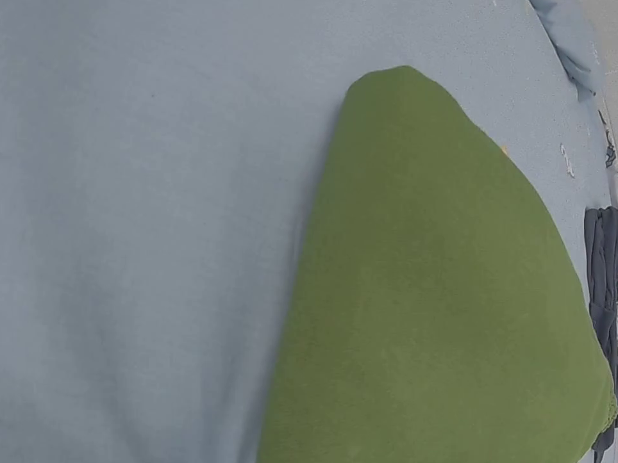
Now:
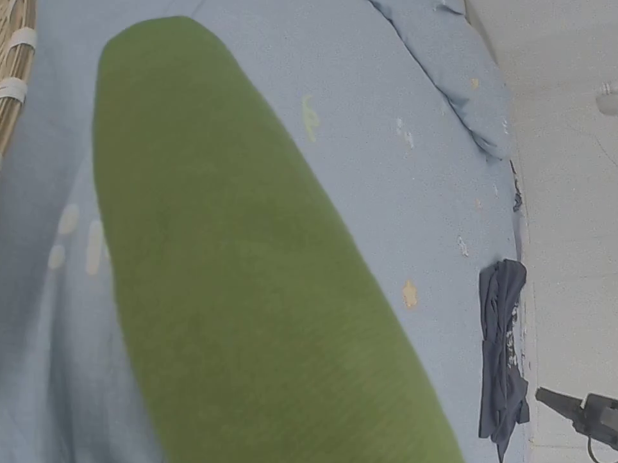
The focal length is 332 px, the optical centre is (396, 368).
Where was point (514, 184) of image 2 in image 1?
[605, 135]
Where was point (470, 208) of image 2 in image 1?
[569, 126]
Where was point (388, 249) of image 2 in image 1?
[470, 81]
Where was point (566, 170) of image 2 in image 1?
out of view
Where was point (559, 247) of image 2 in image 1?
out of view
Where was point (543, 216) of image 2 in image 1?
out of view
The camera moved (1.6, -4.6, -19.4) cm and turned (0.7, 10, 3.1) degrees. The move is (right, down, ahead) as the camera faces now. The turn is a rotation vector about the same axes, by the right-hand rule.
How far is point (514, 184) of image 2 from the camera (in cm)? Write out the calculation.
In image 1: (605, 135)
Lens distortion: too large to triangulate
Estimated depth: about 103.1 cm
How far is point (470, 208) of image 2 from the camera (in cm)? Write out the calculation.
In image 1: (569, 126)
Lens distortion: too large to triangulate
Estimated depth: about 64.0 cm
